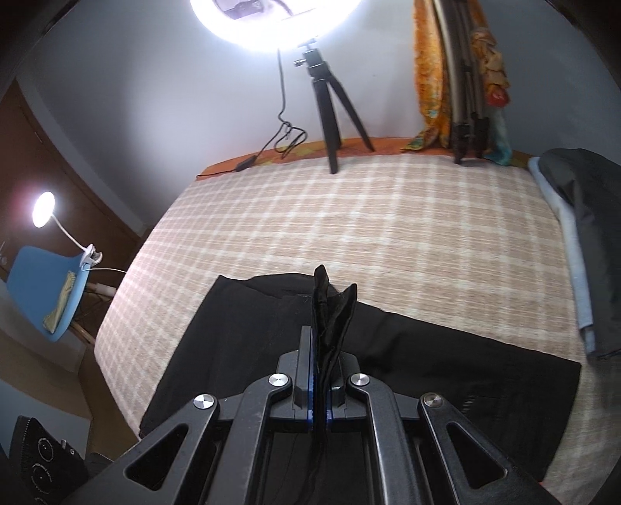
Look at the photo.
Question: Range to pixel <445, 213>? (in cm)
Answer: 26.0 cm

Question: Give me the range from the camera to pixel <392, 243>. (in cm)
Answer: 26.5 cm

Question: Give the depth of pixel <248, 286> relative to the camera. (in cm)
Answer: 30.0 cm

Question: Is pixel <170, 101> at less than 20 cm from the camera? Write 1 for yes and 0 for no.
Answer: 0

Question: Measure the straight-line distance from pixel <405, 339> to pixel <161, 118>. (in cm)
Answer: 82.3 cm

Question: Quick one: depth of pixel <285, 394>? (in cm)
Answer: 7.5 cm

